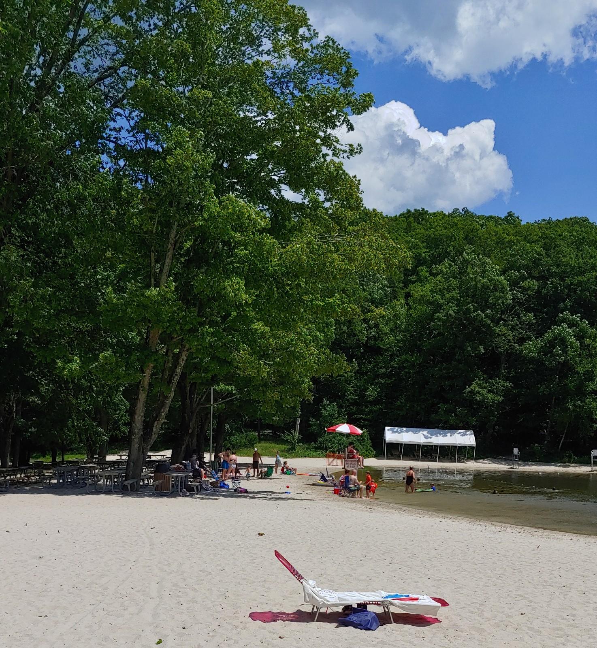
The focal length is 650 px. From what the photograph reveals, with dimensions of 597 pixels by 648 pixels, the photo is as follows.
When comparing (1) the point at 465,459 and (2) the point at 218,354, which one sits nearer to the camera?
(2) the point at 218,354

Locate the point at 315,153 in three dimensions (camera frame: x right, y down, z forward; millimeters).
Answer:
(532, -5265, 19969)

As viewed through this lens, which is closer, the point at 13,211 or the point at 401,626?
the point at 401,626

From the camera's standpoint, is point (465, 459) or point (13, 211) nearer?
point (13, 211)

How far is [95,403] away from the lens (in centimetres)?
2711

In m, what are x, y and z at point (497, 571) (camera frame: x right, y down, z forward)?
(3.01, 3.75, 9.77)

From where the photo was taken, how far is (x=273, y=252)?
1811 cm

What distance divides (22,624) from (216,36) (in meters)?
17.3

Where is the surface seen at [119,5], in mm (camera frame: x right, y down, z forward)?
(-4957, -8842, 17906)

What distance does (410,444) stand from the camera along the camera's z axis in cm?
4891

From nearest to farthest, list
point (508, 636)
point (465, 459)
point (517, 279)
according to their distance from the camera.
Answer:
point (508, 636), point (465, 459), point (517, 279)

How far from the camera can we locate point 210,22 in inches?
747

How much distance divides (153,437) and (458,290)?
39.9 m

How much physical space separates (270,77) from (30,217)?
893cm

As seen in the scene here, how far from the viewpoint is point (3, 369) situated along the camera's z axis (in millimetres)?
21000

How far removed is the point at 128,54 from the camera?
19359 millimetres

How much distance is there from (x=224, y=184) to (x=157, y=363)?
6.11m

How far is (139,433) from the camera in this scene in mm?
18922

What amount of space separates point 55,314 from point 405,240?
53167 mm

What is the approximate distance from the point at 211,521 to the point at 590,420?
39.3 metres

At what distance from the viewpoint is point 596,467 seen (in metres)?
42.5

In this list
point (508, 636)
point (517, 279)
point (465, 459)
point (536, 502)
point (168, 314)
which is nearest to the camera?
point (508, 636)

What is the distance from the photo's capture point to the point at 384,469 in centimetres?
3750
